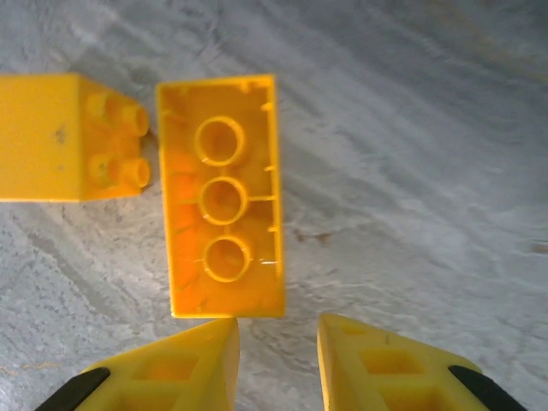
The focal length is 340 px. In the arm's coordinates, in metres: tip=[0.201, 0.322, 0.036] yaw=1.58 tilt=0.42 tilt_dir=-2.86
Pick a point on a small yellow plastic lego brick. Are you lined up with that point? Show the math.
Small yellow plastic lego brick: at (71, 132)
Going straight down, the gripper lands at: (285, 308)
Gap right in the picture ≈ -0.048 m
Gap up in the picture ≈ 0.055 m
Picture right, in the arm's axes = (cos(yaw), sin(yaw)) = (cos(1.58), sin(1.58)) = (-0.009, 1.000)
Picture up, in the arm's axes = (-sin(yaw), cos(yaw)) = (-1.000, -0.009)
Move = gap right * picture right + gap up * picture up = -0.048 * (-0.009, 1.000) + 0.055 * (-1.000, -0.009) = (-0.055, -0.048) m
Target = tip + move = (0.201, 0.322) + (-0.055, -0.048) = (0.146, 0.274) m
Distance to move = sqrt((-0.055)^2 + (-0.048)^2) = 0.073 m
Lined up (within 0.02 m)? 0.073 >= 0.02, so no
